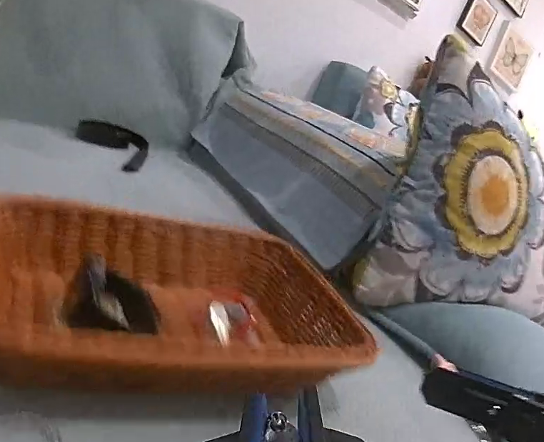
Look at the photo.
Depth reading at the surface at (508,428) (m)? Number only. 0.141
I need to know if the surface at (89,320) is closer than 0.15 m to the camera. no
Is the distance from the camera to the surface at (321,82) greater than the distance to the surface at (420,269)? yes
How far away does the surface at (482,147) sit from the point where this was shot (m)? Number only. 0.518
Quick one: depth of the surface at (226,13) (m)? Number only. 1.213
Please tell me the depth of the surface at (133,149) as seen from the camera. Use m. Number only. 1.021
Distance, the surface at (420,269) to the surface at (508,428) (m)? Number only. 0.401
